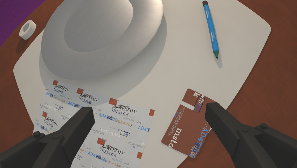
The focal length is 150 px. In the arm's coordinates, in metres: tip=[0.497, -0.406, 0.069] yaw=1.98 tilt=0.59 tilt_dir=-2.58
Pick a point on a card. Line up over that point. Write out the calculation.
Card: at (188, 124)
Where the gripper would land: (156, 120)
Gap right in the picture ≈ 0.044 m
Gap up in the picture ≈ -0.008 m
Picture right, in the arm's axes = (cos(yaw), sin(yaw)) = (cos(1.98), sin(1.98)) = (-0.398, 0.917)
Picture up, in the arm's axes = (-sin(yaw), cos(yaw)) = (-0.917, -0.398)
Move = gap right × picture right + gap up × picture up = 0.044 × (-0.398, 0.917) + (-0.008) × (-0.917, -0.398) = (-0.010, 0.044) m
New position = tip + move = (0.497, -0.406) + (-0.010, 0.044) = (0.487, -0.362) m
Distance to move = √((-0.010)² + 0.044²) = 0.045 m
Lined up to begin with (within 0.02 m)? 0.045 ≥ 0.02, so no
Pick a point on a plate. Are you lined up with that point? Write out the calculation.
Plate: at (97, 35)
Where the gripper would land: (156, 120)
Gap right in the picture ≈ -0.098 m
Gap up in the picture ≈ 0.151 m
Picture right, in the arm's axes = (cos(yaw), sin(yaw)) = (cos(1.98), sin(1.98)) = (-0.398, 0.917)
Picture up, in the arm's axes = (-sin(yaw), cos(yaw)) = (-0.917, -0.398)
Move = gap right × picture right + gap up × picture up = -0.098 × (-0.398, 0.917) + 0.151 × (-0.917, -0.398) = (-0.099, -0.150) m
New position = tip + move = (0.497, -0.406) + (-0.099, -0.150) = (0.398, -0.556) m
Distance to move = √((-0.099)² + (-0.150)²) = 0.180 m
Lined up (within 0.02 m)? 0.180 ≥ 0.02, so no
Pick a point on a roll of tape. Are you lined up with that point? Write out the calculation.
Roll of tape: at (29, 30)
Where the gripper would land: (156, 120)
Gap right in the picture ≈ -0.315 m
Gap up in the picture ≈ 0.217 m
Picture right, in the arm's axes = (cos(yaw), sin(yaw)) = (cos(1.98), sin(1.98)) = (-0.398, 0.917)
Picture up, in the arm's axes = (-sin(yaw), cos(yaw)) = (-0.917, -0.398)
Move = gap right × picture right + gap up × picture up = -0.315 × (-0.398, 0.917) + 0.217 × (-0.917, -0.398) = (-0.074, -0.375) m
New position = tip + move = (0.497, -0.406) + (-0.074, -0.375) = (0.423, -0.781) m
Distance to move = √((-0.074)² + (-0.375)²) = 0.382 m
Lined up (within 0.02 m)? 0.382 ≥ 0.02, so no
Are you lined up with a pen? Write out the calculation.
Pen: at (211, 29)
Where the gripper would land: (156, 120)
Gap right in the picture ≈ 0.102 m
Gap up in the picture ≈ 0.140 m
Picture right, in the arm's axes = (cos(yaw), sin(yaw)) = (cos(1.98), sin(1.98)) = (-0.398, 0.917)
Picture up, in the arm's axes = (-sin(yaw), cos(yaw)) = (-0.917, -0.398)
Move = gap right × picture right + gap up × picture up = 0.102 × (-0.398, 0.917) + 0.140 × (-0.917, -0.398) = (-0.169, 0.038) m
New position = tip + move = (0.497, -0.406) + (-0.169, 0.038) = (0.328, -0.368) m
Distance to move = √((-0.169)² + 0.038²) = 0.173 m
Lined up (within 0.02 m)? 0.173 ≥ 0.02, so no
